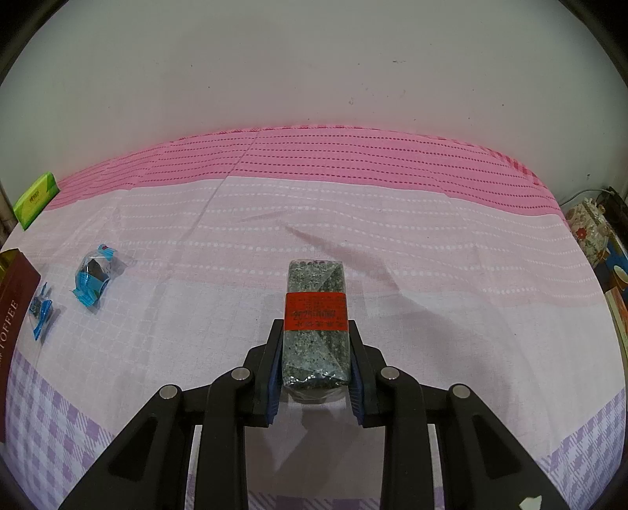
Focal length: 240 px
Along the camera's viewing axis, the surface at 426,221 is 19 cm out.
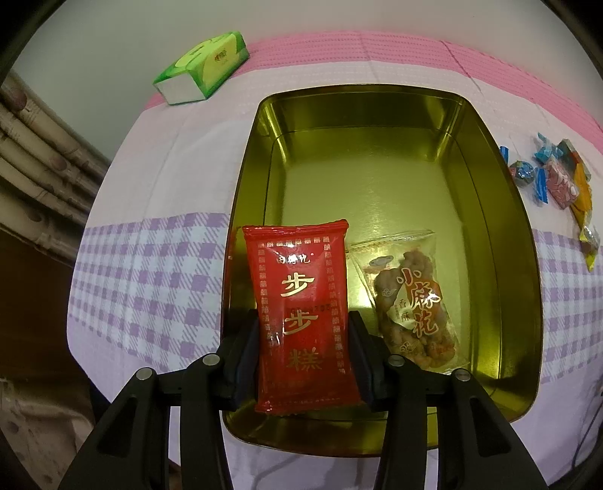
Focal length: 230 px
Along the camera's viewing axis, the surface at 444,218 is 15 cm out.
